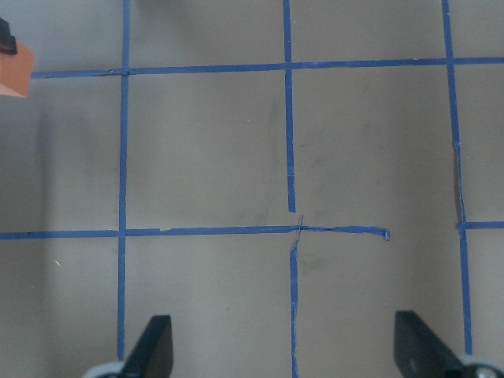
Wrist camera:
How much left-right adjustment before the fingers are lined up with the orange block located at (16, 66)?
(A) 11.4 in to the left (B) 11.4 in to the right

A

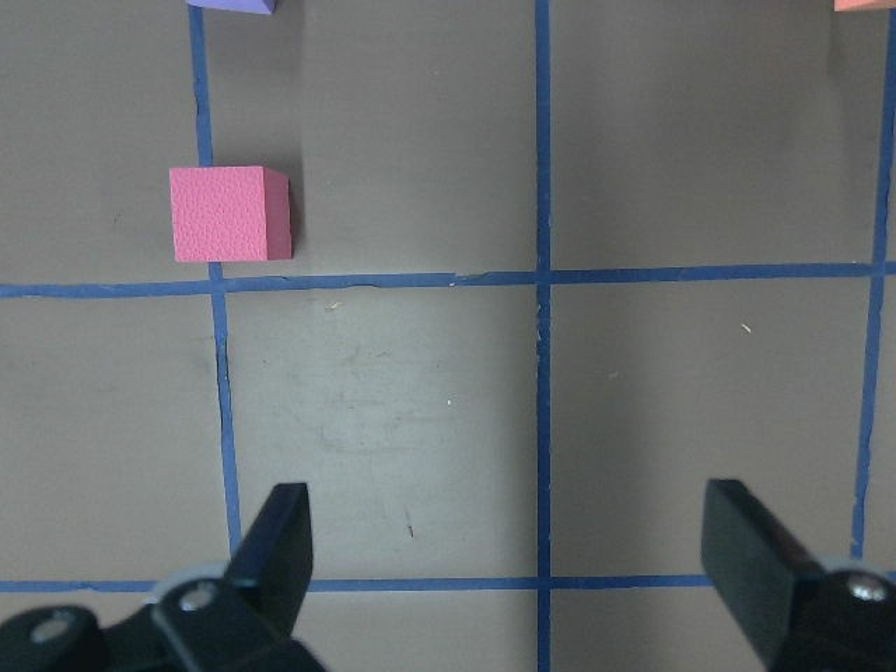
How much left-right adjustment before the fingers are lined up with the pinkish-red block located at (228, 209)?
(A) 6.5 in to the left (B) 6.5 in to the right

A

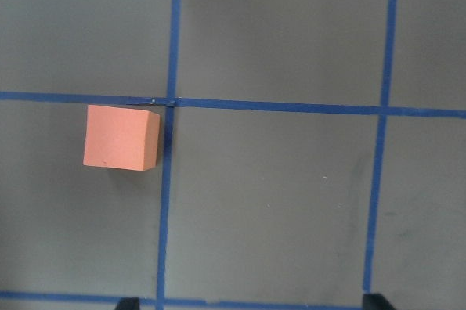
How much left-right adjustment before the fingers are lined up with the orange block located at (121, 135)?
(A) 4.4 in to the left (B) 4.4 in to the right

A

